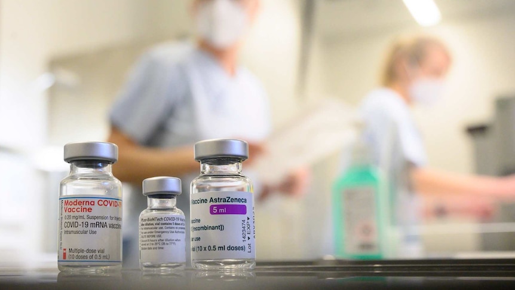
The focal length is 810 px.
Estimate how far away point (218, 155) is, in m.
0.313
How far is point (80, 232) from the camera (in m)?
0.313
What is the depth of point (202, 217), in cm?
31.0
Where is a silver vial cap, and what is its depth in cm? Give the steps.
Location: (91, 151)
Endpoints: (64, 151), (117, 152)
Span in the image = √((117 - 64)² + (152 - 151)²) = 53 px
Real span ≈ 2.1 cm
Distance from the camera = focal length × real span / span in the image = 810 × 2.1 / 53 = 32.1 cm
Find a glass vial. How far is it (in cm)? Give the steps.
Location: (89, 210)
Endpoints: (88, 271), (91, 142)
Span in the image = √((91 - 88)² + (271 - 142)²) = 129 px
Real span ≈ 5.0 cm
Distance from the camera = focal length × real span / span in the image = 810 × 5.0 / 129 = 31.4 cm
